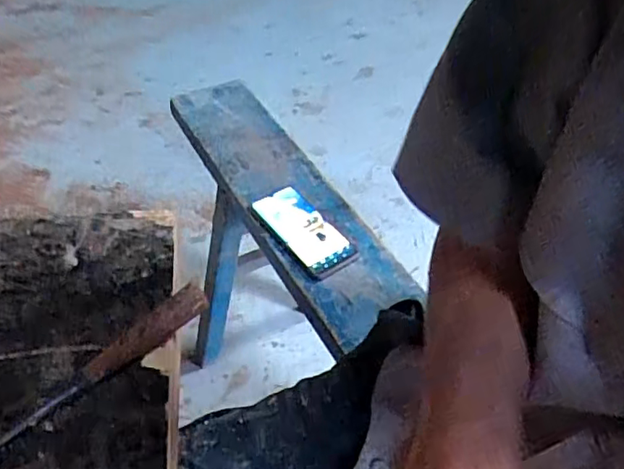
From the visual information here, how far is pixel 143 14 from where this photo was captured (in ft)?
6.32

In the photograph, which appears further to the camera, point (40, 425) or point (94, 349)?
point (94, 349)

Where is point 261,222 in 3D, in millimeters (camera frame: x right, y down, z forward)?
(-70, -17, 791)

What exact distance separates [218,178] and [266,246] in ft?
0.53

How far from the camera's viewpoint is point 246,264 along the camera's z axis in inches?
41.61

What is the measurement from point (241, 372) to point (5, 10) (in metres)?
1.43

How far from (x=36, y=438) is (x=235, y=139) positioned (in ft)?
2.01

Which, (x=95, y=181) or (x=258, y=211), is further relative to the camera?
(x=95, y=181)

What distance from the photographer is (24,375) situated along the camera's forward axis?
391 mm

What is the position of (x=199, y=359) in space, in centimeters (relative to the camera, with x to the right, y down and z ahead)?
(-22.4, 24.9, 113.9)

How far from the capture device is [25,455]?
0.36 meters

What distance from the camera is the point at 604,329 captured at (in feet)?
0.88

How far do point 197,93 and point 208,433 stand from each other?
59.8 cm

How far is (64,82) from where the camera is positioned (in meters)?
1.63

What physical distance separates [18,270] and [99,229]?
0.231ft

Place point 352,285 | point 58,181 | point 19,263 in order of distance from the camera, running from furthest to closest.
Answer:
point 58,181 > point 352,285 > point 19,263

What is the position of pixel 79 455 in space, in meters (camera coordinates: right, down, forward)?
(-0.146, 0.139, 0.358)

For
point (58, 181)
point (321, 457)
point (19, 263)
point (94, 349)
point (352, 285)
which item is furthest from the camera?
point (58, 181)

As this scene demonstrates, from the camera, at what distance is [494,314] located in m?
0.32

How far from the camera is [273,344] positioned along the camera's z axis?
1.21 metres

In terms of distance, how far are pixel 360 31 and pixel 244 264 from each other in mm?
933

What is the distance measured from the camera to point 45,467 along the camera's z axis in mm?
352

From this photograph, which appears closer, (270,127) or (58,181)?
(270,127)
